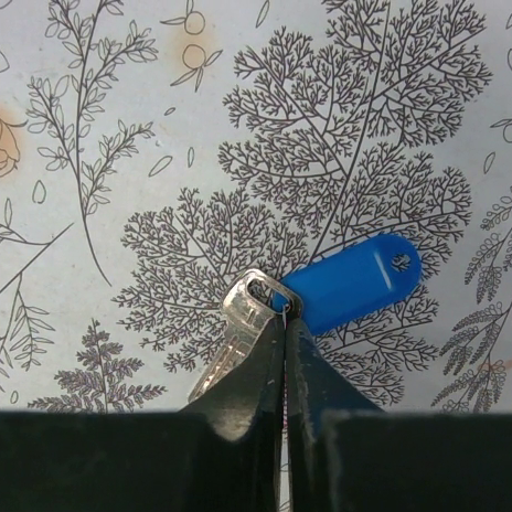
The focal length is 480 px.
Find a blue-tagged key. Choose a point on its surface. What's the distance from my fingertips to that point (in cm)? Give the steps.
Where the fingertips would meet: pixel (285, 329), depth ≈ 14.9 cm
Blue-tagged key: pixel (366, 276), depth ≈ 14.6 cm
Forward = object depth - fingertip depth = 14.6 - 14.9 = -0.3 cm
Right of the fingertips ≈ 2.5 cm
Down from the fingertips ≈ -1.6 cm
Distance = √(forward² + right² + down²) = √((-0.3)² + 2.5² + (-1.6)²) = 3.0 cm
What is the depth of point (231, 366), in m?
0.158
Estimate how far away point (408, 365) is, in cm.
16.0
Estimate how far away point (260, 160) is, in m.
0.145
